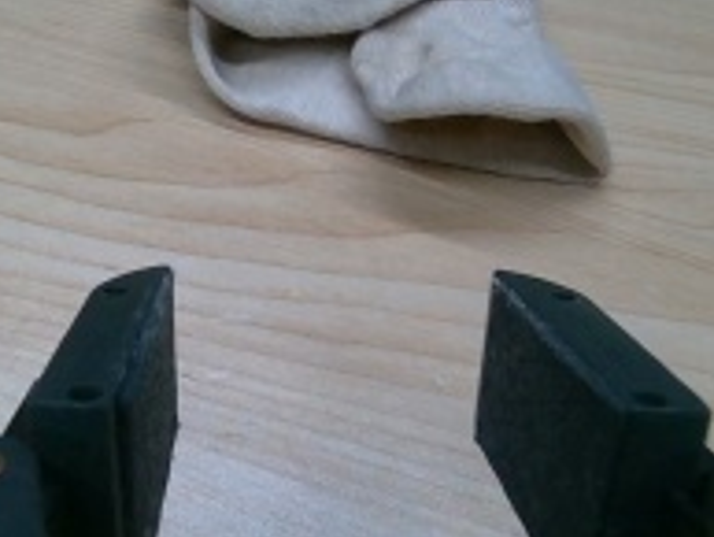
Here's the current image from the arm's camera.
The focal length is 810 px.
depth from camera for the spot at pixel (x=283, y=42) approximately 22.5 cm
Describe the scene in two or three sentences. A folded piece of light greyish-beige fabric lies on a pale surface with a wood-grain pattern. Two dark gripper fingers reach in from the bottom corners, open and with nothing between them.
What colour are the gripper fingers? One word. Black
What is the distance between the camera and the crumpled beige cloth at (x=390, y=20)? approximately 22.4 cm
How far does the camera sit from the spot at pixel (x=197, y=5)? approximately 20.8 cm
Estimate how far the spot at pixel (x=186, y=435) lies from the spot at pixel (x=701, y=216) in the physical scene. approximately 13.3 cm
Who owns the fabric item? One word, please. Unknown
